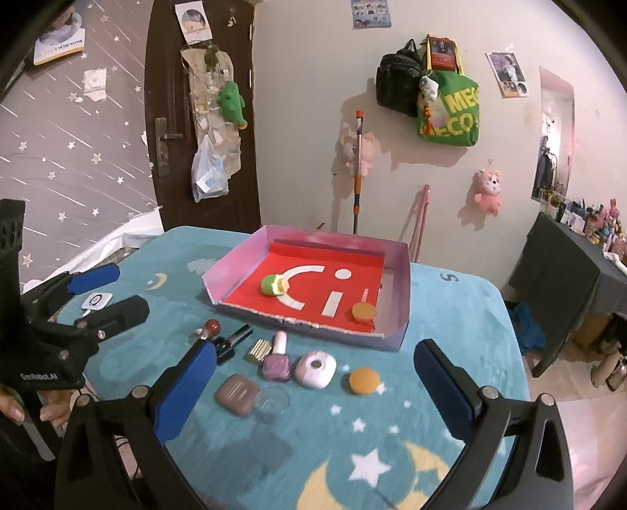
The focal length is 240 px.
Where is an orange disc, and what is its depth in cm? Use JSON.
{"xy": [364, 312], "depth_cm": 36.2}
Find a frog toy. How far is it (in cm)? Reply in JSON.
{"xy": [229, 100], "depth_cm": 90.1}
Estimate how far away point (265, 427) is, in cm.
23.0
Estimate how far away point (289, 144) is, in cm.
131.3
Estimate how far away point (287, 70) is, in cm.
104.0
